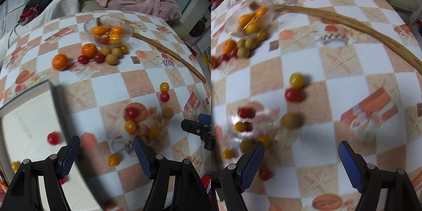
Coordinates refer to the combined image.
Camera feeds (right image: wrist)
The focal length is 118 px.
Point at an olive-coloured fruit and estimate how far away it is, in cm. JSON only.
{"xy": [291, 120], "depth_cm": 15.9}
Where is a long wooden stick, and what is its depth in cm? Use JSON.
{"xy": [361, 29], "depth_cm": 15.9}
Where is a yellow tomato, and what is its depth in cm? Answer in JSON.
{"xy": [297, 80], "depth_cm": 16.2}
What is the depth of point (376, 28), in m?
0.16
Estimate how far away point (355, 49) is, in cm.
16.8
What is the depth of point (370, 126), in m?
0.15
